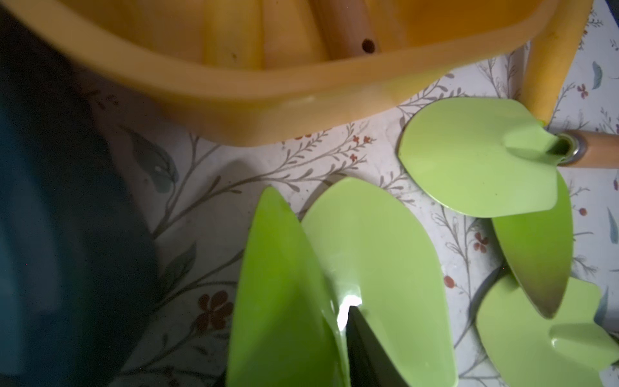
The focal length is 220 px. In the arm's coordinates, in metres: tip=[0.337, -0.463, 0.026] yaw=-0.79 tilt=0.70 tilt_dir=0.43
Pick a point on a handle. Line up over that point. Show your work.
Handle: at (555, 43)
Going straight down, the gripper lands at: (305, 311)
Gap right in the picture ~ 0.144 m
Gap up in the picture ~ 0.137 m
Picture right, in the arm's axes = (cos(yaw), sin(yaw)) = (cos(-0.79), sin(-0.79)) = (0.704, -0.710)
Picture up, in the arm's axes = (-sin(yaw), cos(yaw)) = (0.710, 0.704)
Move = gap right * picture right + gap up * picture up = 0.144 * (0.704, -0.710) + 0.137 * (0.710, 0.704) = (0.199, -0.006) m
Target = tip + move = (0.337, -0.463) + (0.199, -0.006) = (0.536, -0.469) m
Distance to move = sqrt(0.199**2 + (-0.006)**2) = 0.199 m
Lined up before moving (within 0.02 m)? 0.199 >= 0.02, so no
